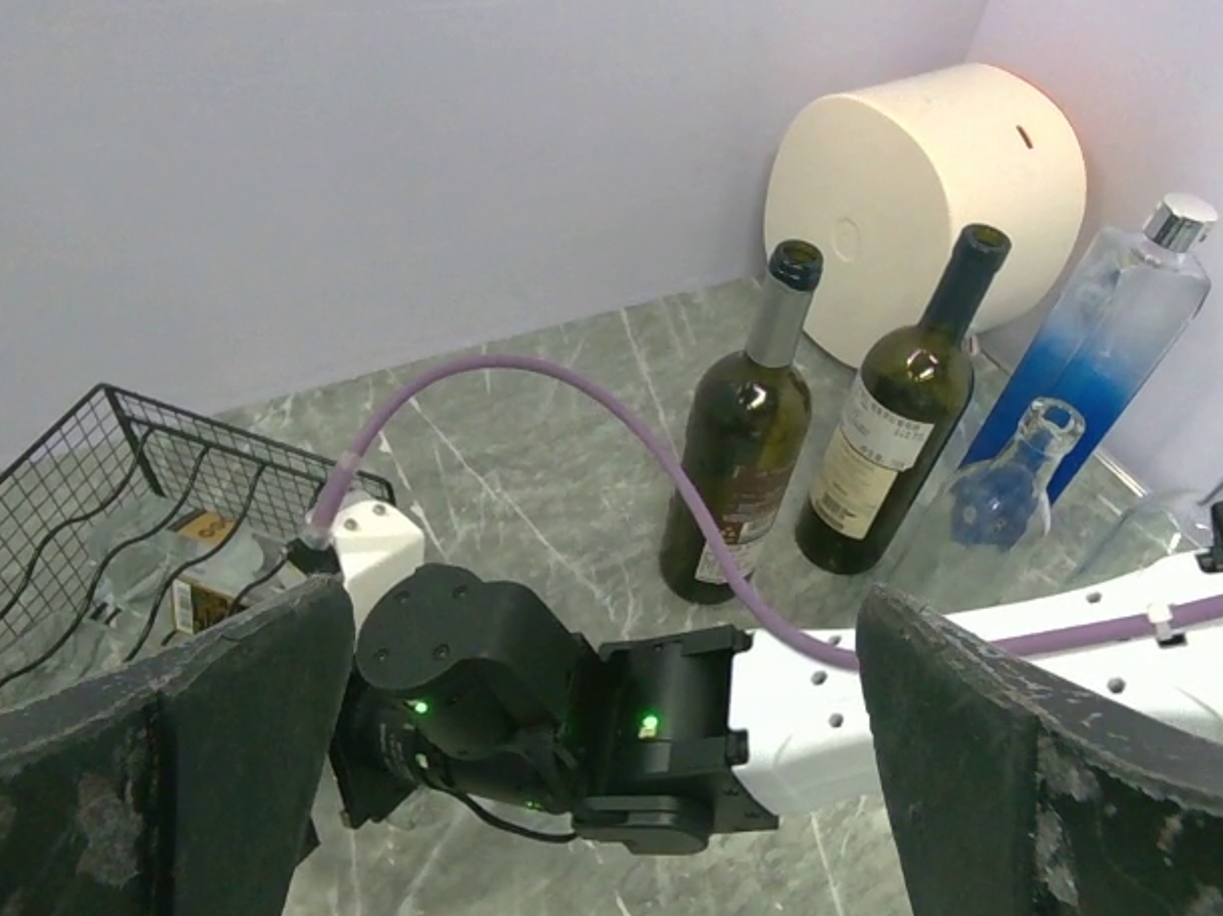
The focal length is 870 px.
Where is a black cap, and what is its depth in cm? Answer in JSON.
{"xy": [798, 262], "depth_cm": 46.1}
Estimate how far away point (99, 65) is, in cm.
52.1
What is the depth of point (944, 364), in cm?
54.9
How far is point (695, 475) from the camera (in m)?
0.567
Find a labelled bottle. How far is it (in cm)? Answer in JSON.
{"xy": [1133, 292], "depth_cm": 53.5}
